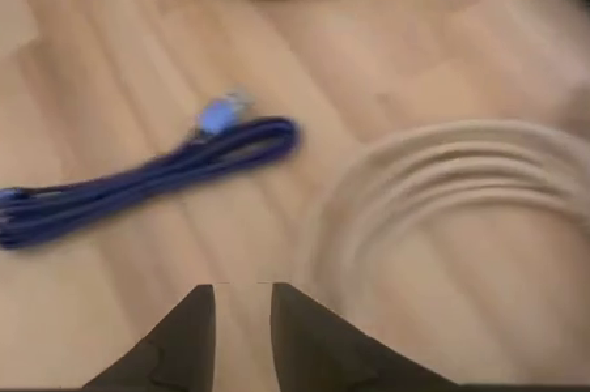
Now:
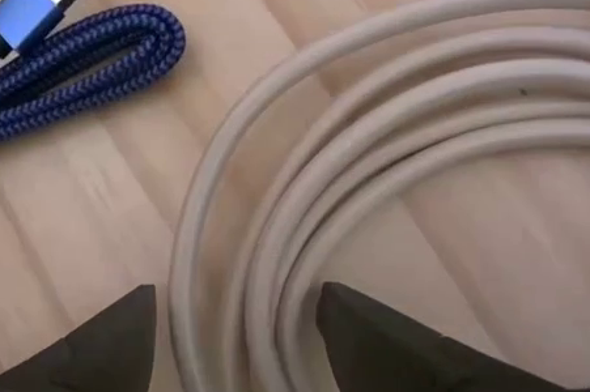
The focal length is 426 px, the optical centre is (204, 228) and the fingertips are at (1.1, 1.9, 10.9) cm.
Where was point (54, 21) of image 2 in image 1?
[232, 121]
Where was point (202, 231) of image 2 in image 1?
[315, 238]
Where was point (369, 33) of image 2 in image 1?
[402, 140]
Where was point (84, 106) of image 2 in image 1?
[240, 167]
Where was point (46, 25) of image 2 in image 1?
[227, 123]
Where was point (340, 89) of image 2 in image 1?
[385, 165]
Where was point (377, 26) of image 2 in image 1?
[406, 137]
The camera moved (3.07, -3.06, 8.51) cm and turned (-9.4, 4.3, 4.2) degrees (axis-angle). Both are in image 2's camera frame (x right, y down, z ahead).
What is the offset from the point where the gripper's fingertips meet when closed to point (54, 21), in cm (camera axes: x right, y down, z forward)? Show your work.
Match in image 1: (232, 121)
Lens distortion: small
With the camera's turn undone = (232, 121) rotated by (9.4, -4.3, -4.2) degrees = (190, 42)
Disparity in x = 190 - 54 = 136 px
Pixels from centre = 190 - 204 = -14 px
Depth = (focal length * move right - pixels from centre * move ahead) / disparity = (426 * 3.07 - (-14) * 8.51) / 136 = (1307.82 - (-119.14)) / 136 = 1426.96 / 136 = 10.5 cm
Right of the camera = (x - centre x) * depth / focal length = (54 - 204) * 10.5 / 426 = -3.7 cm
Down from the camera = (y - centre y) * depth / focal length = (21 - 228) * 10.5 / 426 = -5.1 cm
Offset = (right, down, depth) - fingertips = (-3.7, -5.1, 10.5) - (1.1, 1.9, 10.9) = (-4.8, -7.0, -0.4) cm
Would the fingertips close on that exact spot? no
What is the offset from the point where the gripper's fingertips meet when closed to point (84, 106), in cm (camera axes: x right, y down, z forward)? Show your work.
Match in image 1: (240, 167)
Lens distortion: small
With the camera's turn undone = (240, 167) rotated by (9.4, -4.3, -4.2) degrees = (201, 92)
Disparity in x = 201 - 84 = 117 px
Pixels from centre = 201 - 204 = -3 px
Depth = (focal length * move right - pixels from centre * move ahead) / disparity = (426 * 3.07 - (-3) * 8.51) / 117 = (1307.82 - (-25.53)) / 117 = 1333.35 / 117 = 11.4 cm
Right of the camera = (x - centre x) * depth / focal length = (84 - 204) * 11.4 / 426 = -3.2 cm
Down from the camera = (y - centre y) * depth / focal length = (106 - 228) * 11.4 / 426 = -3.3 cm
Offset = (right, down, depth) - fingertips = (-3.2, -3.3, 11.4) - (1.1, 1.9, 10.9) = (-4.3, -5.2, 0.5) cm
Would the fingertips close on that exact spot? no
